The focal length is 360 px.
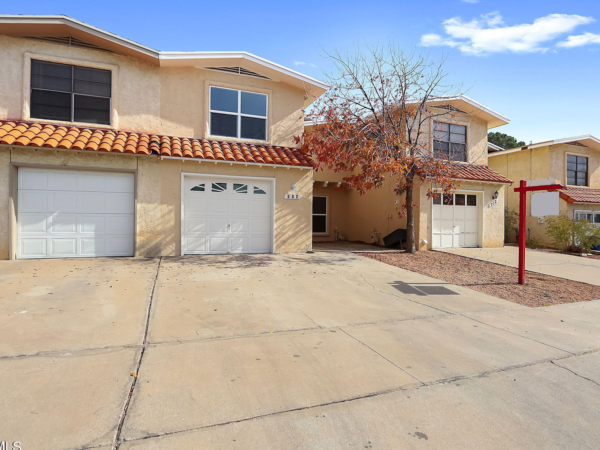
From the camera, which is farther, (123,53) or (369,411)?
(123,53)

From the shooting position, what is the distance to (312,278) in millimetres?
8279

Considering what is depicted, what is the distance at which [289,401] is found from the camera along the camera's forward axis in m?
3.16

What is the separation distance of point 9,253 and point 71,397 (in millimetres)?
8182

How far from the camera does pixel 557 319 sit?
19.5 feet

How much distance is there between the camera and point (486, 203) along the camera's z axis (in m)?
15.1

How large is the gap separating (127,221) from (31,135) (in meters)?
2.98

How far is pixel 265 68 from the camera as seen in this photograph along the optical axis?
37.9 feet

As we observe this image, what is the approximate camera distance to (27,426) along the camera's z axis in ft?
8.88

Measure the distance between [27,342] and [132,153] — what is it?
6342 mm

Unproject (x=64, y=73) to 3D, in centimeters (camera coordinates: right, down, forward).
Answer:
(-648, -420, 1023)

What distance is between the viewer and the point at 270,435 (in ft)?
8.86

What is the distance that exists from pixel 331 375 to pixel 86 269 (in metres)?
7.00

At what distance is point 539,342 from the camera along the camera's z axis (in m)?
4.79

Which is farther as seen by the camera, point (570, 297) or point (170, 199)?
point (170, 199)

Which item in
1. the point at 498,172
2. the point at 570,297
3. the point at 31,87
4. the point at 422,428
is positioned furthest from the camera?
the point at 498,172

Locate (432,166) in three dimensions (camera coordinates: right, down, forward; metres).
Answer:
(4.14, -1.84, 11.14)

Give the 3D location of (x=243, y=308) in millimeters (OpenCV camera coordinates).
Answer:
(-886, 1326, 5830)

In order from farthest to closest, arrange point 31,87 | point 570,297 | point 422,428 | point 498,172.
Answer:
point 498,172, point 31,87, point 570,297, point 422,428

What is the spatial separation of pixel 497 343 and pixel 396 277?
13.7 ft

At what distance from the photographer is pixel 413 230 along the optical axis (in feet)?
41.8

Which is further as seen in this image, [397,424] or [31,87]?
[31,87]

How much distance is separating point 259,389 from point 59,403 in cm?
160
